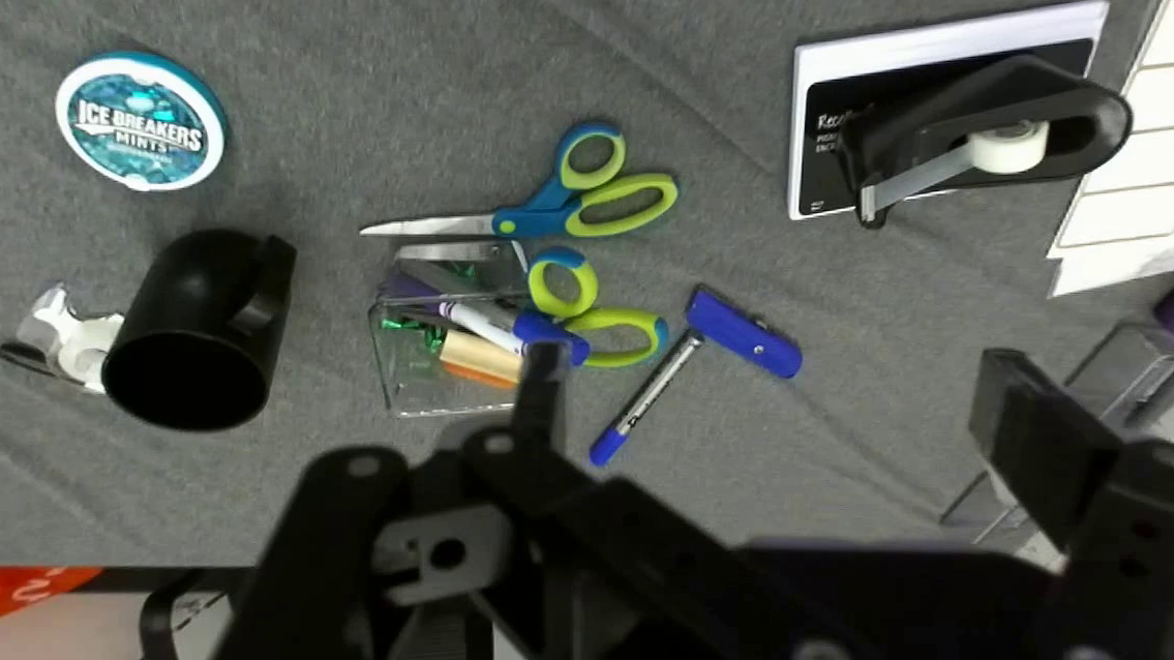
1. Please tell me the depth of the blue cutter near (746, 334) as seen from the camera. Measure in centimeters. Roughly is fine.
Depth: 60 cm.
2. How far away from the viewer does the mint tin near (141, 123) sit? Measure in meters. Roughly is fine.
About 0.42 m.
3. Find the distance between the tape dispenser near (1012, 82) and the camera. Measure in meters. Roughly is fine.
I'd say 0.44 m.
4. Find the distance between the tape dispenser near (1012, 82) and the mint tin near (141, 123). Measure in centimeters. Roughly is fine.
It comes to 49 cm.
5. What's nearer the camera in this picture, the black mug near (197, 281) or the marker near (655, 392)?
The black mug, by the look of it.
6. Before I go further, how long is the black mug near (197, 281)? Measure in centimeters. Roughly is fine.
Approximately 12 cm.
